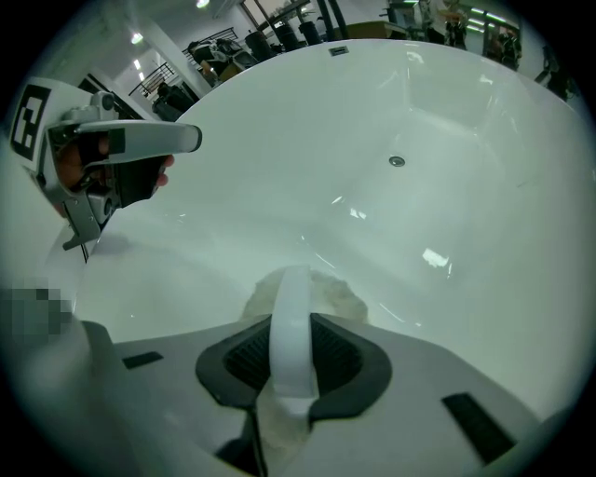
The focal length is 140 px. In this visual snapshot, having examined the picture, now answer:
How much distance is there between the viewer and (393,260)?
348mm

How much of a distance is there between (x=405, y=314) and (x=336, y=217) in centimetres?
34.4

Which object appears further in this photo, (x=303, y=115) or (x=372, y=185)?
(x=372, y=185)

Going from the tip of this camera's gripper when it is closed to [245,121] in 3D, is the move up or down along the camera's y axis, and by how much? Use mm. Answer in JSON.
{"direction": "up", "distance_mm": 321}

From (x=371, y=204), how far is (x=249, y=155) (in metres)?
0.395

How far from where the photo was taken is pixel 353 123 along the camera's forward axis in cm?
40.2

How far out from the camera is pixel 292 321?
0.311 ft

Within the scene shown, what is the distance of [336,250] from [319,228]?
0.284 ft

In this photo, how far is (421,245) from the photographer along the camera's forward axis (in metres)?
0.329

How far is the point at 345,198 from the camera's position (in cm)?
46.5

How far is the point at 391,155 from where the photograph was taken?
471 mm

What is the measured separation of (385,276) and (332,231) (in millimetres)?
200

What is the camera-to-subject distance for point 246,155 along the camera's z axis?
0.297 metres

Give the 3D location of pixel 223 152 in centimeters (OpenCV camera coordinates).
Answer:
(-16.7, -20.6, 26.1)

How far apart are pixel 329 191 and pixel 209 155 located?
14.52 inches

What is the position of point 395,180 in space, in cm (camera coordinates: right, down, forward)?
(35.1, -23.5, 43.0)

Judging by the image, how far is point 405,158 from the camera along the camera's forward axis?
1.445 ft

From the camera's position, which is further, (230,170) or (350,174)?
(350,174)

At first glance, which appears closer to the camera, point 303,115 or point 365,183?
point 303,115

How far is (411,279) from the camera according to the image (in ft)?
1.022

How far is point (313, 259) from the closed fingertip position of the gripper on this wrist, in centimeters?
30.5

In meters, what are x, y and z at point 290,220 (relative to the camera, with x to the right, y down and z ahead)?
(-0.027, -0.074, 0.428)

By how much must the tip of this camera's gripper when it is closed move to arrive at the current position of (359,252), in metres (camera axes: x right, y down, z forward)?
(0.183, -0.031, 0.283)

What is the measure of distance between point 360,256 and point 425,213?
0.842ft

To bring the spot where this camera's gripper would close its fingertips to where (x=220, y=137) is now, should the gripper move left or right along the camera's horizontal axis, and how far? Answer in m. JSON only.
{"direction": "left", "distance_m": 0.159}
